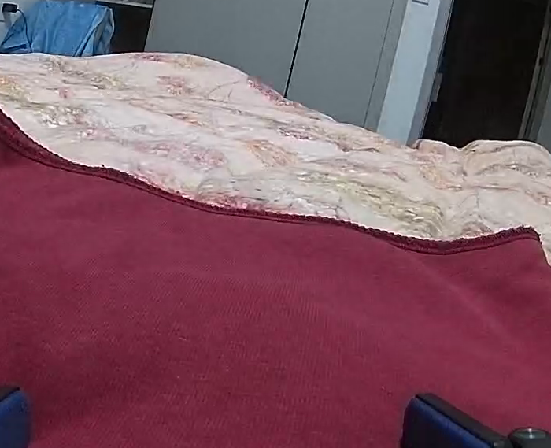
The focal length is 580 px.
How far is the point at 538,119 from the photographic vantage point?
3.930 metres

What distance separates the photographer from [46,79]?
103.5cm

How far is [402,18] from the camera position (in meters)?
2.740

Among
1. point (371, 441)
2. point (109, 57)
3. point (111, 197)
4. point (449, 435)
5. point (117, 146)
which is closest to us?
point (449, 435)

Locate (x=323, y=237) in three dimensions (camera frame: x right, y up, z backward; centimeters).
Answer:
(2.5, -0.7, -30.6)

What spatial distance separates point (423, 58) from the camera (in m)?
2.770

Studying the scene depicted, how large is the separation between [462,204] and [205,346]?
0.514 m

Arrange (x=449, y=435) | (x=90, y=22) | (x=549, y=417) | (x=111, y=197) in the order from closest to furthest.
(x=449, y=435)
(x=549, y=417)
(x=111, y=197)
(x=90, y=22)

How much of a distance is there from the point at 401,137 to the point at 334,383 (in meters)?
2.816

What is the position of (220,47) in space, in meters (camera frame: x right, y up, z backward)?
(-0.277, 0.922, -2.943)

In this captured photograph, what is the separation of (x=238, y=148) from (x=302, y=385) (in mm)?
516

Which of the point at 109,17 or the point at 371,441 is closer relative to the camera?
the point at 371,441

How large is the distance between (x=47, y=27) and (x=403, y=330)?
2.795m

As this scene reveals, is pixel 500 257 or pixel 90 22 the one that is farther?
pixel 90 22

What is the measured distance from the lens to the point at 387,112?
285.6 cm

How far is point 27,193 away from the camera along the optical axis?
281 millimetres

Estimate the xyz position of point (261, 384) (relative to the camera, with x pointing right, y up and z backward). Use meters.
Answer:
(-0.004, -0.046, -0.162)

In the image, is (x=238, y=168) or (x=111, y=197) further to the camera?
(x=238, y=168)

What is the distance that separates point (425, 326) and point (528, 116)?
4367mm

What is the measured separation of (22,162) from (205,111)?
0.851 metres

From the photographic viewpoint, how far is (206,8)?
2921mm

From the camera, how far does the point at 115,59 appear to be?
5.146 ft

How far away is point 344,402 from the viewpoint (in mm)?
162
